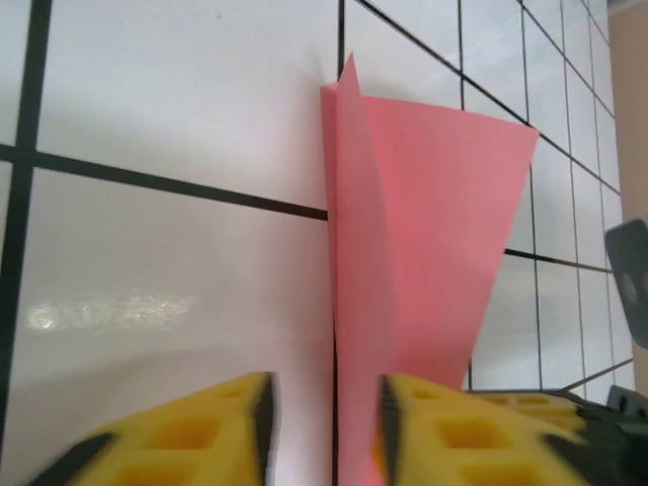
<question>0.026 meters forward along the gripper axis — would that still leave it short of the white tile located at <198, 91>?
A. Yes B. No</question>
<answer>A. Yes</answer>
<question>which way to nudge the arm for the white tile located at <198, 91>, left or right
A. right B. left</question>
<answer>B. left</answer>
